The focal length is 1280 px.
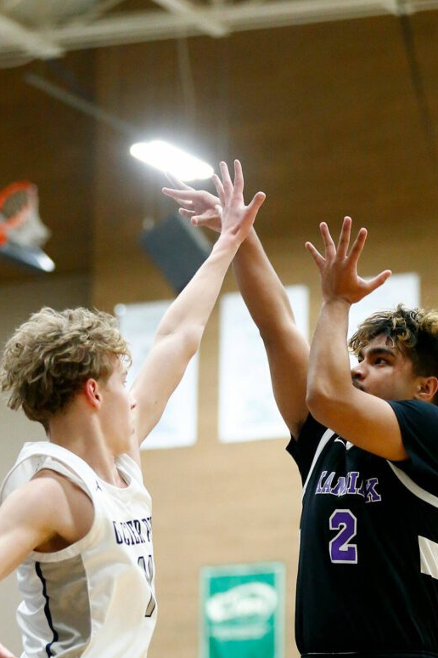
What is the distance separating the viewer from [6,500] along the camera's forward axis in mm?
3214

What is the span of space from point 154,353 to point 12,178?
1422 cm

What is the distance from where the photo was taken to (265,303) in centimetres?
421

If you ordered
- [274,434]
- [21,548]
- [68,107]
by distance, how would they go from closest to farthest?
[21,548] → [274,434] → [68,107]

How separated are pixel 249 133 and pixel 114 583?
13.5 metres

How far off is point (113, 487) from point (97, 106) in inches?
561

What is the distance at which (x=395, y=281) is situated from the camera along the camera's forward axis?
14861mm

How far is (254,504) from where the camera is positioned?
49.4ft

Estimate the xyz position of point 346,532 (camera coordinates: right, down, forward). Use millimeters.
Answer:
(363, 578, 3629)

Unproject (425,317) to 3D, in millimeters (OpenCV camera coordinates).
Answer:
(632, -35, 3898)

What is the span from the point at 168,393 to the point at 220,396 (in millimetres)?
11494

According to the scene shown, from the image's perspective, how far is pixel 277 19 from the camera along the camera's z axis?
1563 centimetres

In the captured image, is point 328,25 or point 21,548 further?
point 328,25

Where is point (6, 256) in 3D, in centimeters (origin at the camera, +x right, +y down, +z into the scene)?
(-230, -79, 1381)

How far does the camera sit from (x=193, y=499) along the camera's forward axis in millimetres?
15476

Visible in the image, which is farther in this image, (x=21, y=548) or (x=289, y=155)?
(x=289, y=155)

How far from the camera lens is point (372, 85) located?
15.6m

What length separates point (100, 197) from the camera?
17342 millimetres

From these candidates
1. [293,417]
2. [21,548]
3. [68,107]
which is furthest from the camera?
[68,107]

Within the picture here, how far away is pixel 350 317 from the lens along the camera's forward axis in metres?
14.0

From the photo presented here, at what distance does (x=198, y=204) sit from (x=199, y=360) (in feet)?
37.2

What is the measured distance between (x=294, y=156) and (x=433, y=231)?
85.8 inches

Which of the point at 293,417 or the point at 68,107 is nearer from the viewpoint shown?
the point at 293,417
